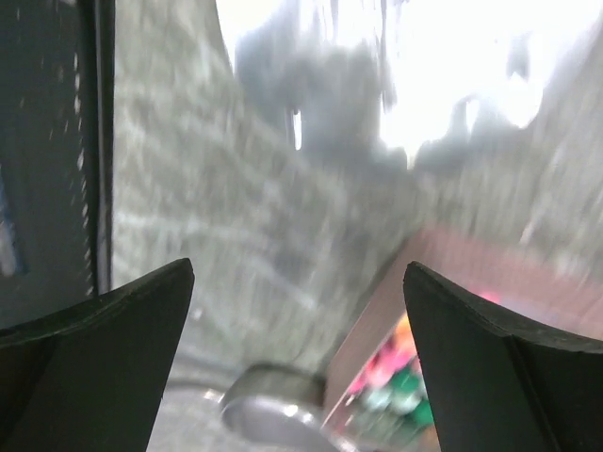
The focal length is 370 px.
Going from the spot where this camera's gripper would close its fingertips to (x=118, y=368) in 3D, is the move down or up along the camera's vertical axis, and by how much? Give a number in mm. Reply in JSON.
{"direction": "down", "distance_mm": 19}

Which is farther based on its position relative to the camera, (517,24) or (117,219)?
(117,219)

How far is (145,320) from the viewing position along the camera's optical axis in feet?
0.357

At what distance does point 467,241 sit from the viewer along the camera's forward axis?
0.228 m

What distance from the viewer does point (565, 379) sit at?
2.14 inches

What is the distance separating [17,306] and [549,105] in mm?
425

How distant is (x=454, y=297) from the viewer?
0.103 m

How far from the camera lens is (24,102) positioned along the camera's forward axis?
8.58 inches

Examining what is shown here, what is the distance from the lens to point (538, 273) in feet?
0.760

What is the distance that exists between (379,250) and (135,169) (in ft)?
0.543

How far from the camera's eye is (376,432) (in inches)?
11.46

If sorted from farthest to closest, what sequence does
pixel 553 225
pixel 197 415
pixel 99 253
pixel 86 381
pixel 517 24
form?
pixel 197 415 → pixel 99 253 → pixel 553 225 → pixel 517 24 → pixel 86 381

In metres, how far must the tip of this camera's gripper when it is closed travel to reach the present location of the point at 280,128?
0.093

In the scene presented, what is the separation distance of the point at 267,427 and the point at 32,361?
288 mm

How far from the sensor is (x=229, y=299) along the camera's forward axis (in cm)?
28.7

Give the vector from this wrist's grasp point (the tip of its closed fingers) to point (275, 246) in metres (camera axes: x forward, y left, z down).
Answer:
(0.102, 0.017, -0.003)

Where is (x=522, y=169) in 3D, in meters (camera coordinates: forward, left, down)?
(0.199, -0.116, -0.030)

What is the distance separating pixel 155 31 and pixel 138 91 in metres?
0.036

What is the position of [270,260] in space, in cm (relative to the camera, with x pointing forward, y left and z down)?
(25.9, 2.7, 2.5)

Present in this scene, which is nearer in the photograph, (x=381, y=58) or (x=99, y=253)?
(x=381, y=58)

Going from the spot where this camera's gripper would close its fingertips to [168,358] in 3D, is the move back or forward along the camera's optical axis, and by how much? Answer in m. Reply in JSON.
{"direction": "back", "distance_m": 0.023}

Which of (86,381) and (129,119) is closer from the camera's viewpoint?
(86,381)

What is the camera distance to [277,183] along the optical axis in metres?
0.226

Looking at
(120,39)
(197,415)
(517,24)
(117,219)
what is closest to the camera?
(517,24)

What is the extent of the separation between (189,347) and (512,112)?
0.301m

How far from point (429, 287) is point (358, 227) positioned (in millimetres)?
118

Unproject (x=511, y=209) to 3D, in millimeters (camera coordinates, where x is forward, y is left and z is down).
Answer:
(212, -117, -8)
